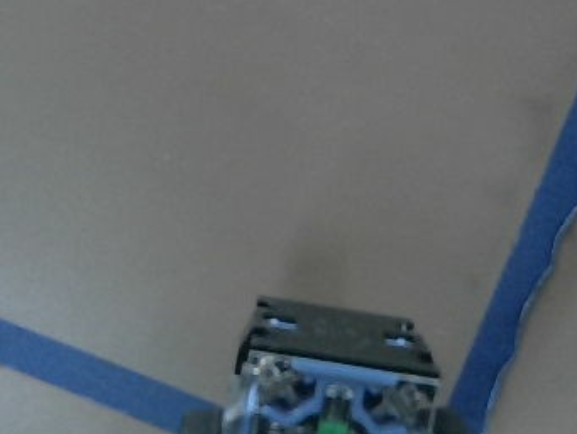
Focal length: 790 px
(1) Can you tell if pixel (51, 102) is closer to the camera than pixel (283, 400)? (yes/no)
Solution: No.
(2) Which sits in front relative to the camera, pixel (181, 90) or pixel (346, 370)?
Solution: Pixel (346, 370).
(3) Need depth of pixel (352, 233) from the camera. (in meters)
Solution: 0.173 m.
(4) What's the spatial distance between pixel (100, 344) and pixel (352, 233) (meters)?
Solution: 0.062 m.
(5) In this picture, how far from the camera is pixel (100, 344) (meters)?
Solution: 0.177 m.
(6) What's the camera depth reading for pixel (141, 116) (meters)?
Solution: 0.172 m.
